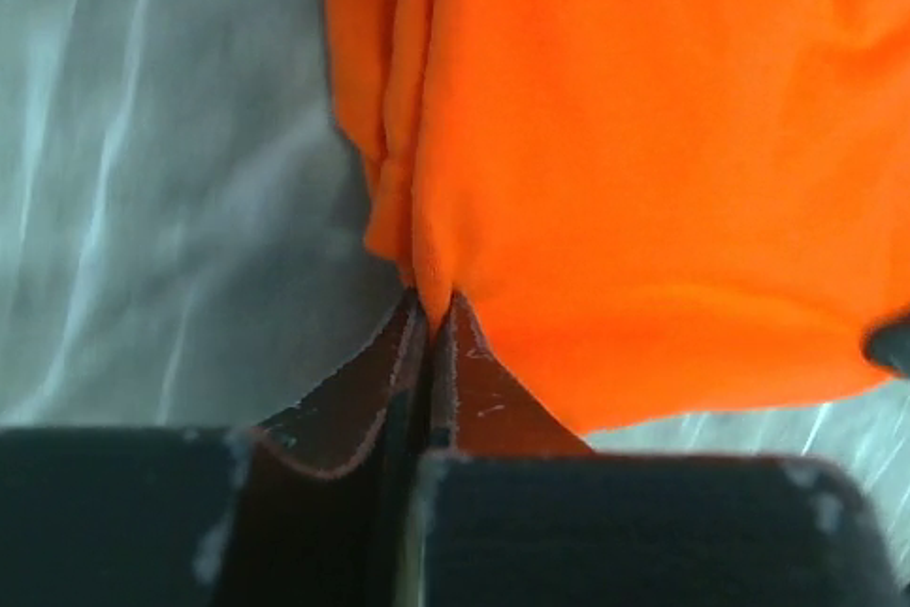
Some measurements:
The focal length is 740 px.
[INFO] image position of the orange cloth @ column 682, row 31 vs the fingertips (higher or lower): Higher.
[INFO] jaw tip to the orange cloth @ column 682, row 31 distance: 9.1cm.
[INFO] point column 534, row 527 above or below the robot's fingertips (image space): Below.
